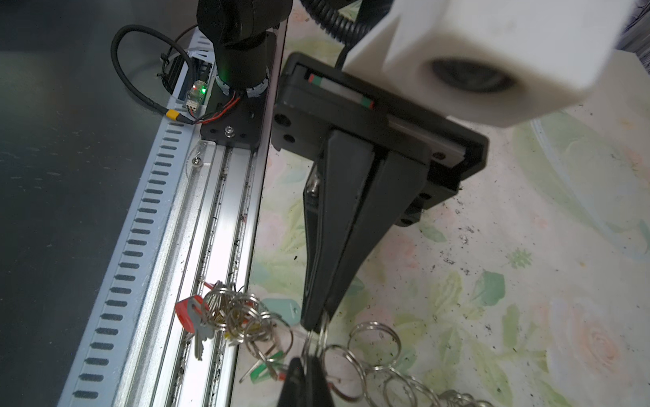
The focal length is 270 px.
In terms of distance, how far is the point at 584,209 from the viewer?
393 mm

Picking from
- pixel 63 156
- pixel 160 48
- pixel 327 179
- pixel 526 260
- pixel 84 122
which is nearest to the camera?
pixel 327 179

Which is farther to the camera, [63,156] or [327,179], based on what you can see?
[63,156]

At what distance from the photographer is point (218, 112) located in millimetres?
321

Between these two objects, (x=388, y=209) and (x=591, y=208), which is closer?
(x=388, y=209)

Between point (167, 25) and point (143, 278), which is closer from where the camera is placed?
point (143, 278)

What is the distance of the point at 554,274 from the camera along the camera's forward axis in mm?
336

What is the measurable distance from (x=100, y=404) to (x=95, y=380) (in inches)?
0.71

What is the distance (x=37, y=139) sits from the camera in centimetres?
27.4

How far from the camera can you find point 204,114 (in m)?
0.311

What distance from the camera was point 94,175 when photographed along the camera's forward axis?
0.271 meters

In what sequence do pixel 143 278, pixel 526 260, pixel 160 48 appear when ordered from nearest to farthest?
1. pixel 143 278
2. pixel 526 260
3. pixel 160 48

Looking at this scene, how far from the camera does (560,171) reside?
16.43 inches

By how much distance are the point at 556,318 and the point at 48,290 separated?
0.511 meters

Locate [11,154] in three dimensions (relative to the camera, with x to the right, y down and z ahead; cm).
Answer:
(-33.1, -5.0, 26.1)

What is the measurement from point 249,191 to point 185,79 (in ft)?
0.595

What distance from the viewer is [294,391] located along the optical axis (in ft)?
0.227

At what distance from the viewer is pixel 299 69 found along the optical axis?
4.59 inches

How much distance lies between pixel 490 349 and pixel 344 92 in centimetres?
29.0

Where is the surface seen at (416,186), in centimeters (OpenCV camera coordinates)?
(3.9, -0.6, 12.1)

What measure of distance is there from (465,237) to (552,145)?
23.8 centimetres

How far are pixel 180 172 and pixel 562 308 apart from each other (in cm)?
45.1

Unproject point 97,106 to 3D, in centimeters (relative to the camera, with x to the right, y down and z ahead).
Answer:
(-27.3, -10.9, 30.7)
